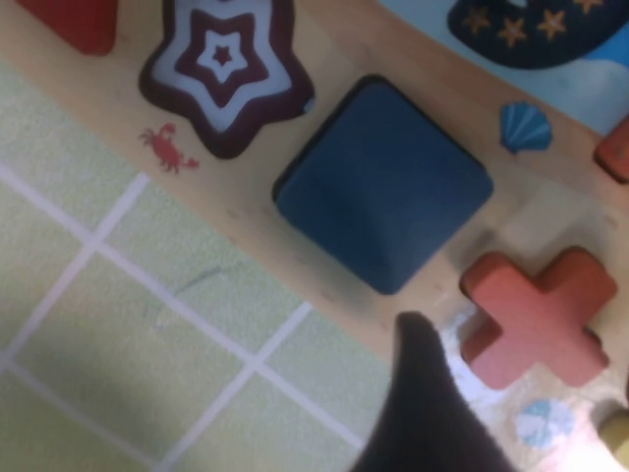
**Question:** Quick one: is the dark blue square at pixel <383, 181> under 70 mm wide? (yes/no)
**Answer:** Yes.

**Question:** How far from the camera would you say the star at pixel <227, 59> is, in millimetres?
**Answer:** 132

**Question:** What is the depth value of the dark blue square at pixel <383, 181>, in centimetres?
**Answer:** 13.1

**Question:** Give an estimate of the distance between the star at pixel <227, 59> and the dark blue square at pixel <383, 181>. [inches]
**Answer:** 1.7

